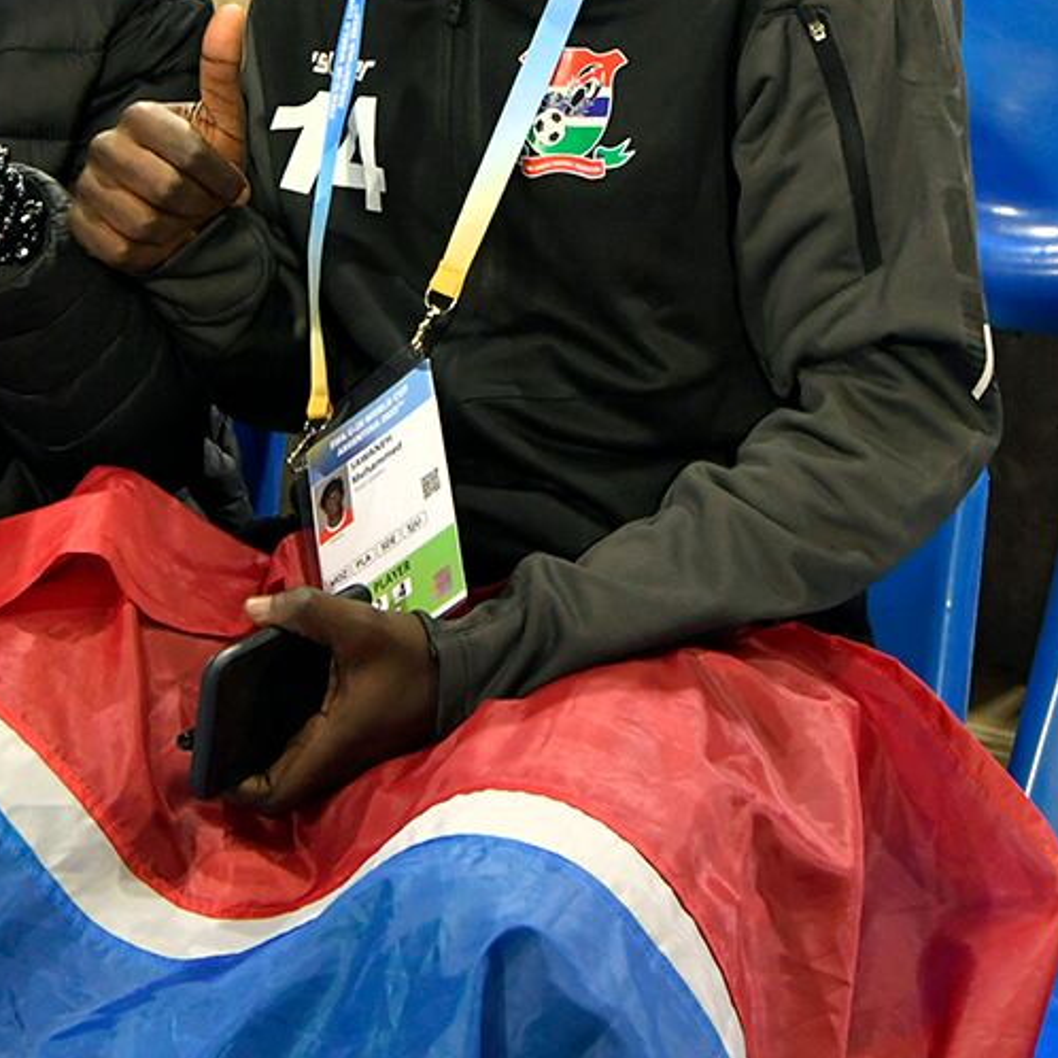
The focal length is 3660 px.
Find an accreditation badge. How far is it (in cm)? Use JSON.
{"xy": [389, 498], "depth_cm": 214.8}
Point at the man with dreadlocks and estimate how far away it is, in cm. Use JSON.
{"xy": [610, 103], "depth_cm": 216.1}
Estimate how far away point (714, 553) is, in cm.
201.3
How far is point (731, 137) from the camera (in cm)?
213.9
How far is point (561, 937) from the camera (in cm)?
176.3
